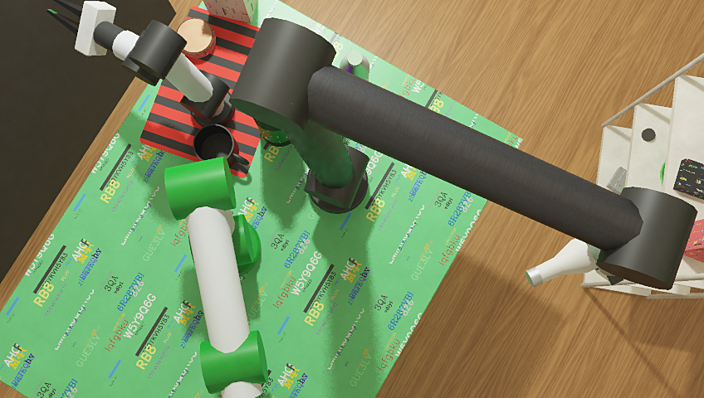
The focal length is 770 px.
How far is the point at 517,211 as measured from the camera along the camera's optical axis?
100.4 centimetres

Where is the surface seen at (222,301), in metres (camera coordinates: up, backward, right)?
(-0.190, -1.415, -0.239)

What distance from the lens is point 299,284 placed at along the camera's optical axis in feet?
5.430

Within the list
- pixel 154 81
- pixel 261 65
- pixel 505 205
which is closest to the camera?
pixel 261 65

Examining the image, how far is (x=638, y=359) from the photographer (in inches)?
92.36

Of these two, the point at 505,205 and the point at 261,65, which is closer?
the point at 261,65

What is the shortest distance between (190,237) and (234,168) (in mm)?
305

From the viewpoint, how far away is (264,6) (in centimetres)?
173.9

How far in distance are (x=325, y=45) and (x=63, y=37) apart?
122.7 cm

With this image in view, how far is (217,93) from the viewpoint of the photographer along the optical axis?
157.3 centimetres

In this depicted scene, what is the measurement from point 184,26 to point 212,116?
0.241 meters

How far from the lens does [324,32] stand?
1731 millimetres

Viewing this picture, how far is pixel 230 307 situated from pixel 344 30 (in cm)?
131.3

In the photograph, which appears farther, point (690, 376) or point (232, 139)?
point (690, 376)

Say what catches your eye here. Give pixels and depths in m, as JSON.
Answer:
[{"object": "mug", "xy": [217, 144], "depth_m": 1.689}, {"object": "can", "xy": [197, 37], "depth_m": 1.690}]

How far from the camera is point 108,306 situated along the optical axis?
64.82 inches

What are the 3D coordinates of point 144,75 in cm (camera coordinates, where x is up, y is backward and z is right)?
(23.1, -143.4, -39.0)

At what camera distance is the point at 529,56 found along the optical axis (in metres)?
2.473
